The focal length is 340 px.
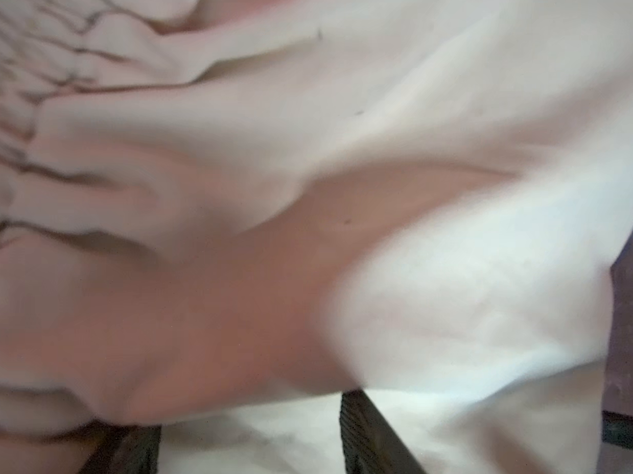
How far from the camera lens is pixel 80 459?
0.276ft

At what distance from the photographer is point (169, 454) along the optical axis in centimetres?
10.6

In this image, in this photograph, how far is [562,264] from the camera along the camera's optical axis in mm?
143

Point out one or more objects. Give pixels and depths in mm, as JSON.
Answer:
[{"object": "beige shorts", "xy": [400, 117], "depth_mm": 105}]

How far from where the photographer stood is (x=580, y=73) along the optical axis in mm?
130

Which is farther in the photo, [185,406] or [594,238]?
[594,238]

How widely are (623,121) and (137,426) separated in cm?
17.1

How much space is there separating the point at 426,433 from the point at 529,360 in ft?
0.14

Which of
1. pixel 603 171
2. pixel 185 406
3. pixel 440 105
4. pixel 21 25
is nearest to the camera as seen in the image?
pixel 21 25

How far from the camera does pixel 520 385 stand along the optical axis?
15.1cm

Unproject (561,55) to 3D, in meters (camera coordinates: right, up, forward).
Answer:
(0.078, 0.057, 0.127)

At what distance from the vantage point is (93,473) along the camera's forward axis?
6.2 centimetres

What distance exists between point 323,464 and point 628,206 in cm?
14.1

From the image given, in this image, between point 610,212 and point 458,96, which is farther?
point 610,212

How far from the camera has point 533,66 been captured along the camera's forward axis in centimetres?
12.3

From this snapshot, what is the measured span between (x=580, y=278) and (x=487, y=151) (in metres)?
0.06

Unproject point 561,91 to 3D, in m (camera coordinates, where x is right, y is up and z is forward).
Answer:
(0.078, 0.045, 0.127)

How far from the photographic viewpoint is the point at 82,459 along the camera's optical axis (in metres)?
0.08
